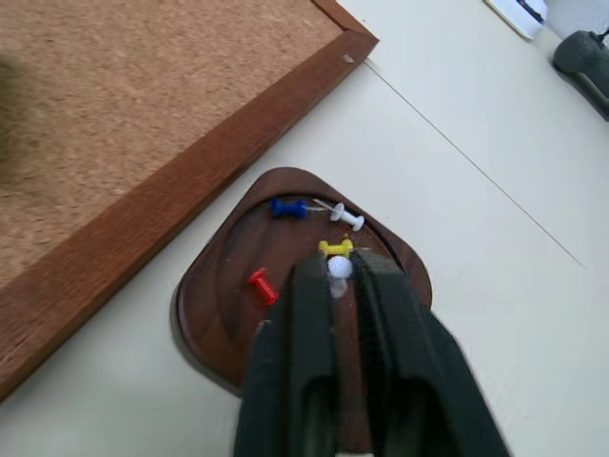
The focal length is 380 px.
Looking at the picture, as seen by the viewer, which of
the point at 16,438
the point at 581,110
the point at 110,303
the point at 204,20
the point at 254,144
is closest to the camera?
the point at 16,438

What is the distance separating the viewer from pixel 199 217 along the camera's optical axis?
5.44 inches

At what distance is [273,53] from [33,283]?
0.480 ft

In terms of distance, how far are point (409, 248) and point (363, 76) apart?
4.75 inches

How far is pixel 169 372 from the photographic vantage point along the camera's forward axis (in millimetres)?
112

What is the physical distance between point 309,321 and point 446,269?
14.9 centimetres

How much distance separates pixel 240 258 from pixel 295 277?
5.5 centimetres

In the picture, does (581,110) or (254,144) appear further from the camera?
(581,110)

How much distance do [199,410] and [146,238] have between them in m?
0.055

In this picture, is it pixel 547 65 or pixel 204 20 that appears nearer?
pixel 204 20

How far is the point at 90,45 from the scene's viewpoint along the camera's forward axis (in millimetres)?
137

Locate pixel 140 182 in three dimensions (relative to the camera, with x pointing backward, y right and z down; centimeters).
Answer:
(-12.3, -5.3, -1.6)

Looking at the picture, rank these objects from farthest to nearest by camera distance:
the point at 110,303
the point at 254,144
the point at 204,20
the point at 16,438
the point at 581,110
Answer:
the point at 581,110
the point at 204,20
the point at 254,144
the point at 110,303
the point at 16,438

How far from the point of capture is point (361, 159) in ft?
0.645

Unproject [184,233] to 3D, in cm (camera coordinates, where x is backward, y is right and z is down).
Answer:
(-13.3, -4.1, 0.1)

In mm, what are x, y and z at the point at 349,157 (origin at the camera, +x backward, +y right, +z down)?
(-193, 25, -37)

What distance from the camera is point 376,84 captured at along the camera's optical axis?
23.5 centimetres

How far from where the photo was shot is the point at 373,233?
16.6cm

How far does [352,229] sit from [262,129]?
2.25 inches

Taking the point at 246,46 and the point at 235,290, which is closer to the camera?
the point at 235,290

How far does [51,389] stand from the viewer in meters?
0.097

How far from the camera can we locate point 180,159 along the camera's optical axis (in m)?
0.131

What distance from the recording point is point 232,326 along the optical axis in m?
0.121
